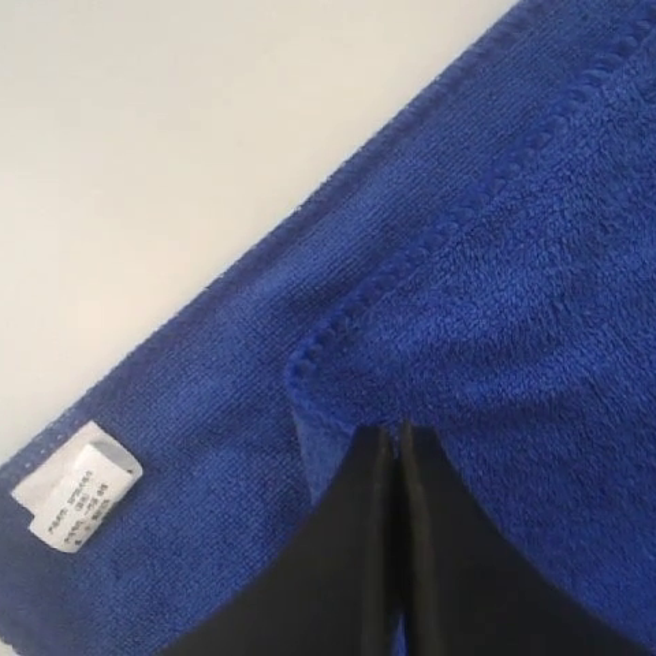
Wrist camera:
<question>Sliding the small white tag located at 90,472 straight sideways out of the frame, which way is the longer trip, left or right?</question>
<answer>right</answer>
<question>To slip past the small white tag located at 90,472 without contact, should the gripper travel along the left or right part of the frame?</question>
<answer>right</answer>
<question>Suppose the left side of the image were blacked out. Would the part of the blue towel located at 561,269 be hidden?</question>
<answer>no</answer>
